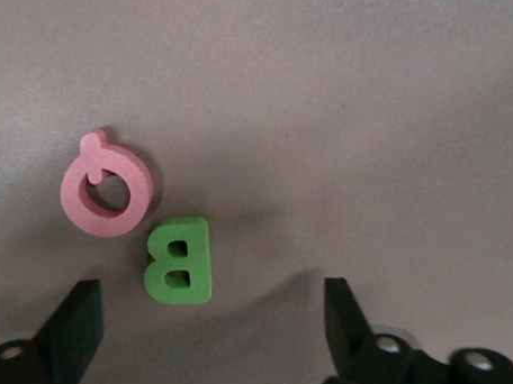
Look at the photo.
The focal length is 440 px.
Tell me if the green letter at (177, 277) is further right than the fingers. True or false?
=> false
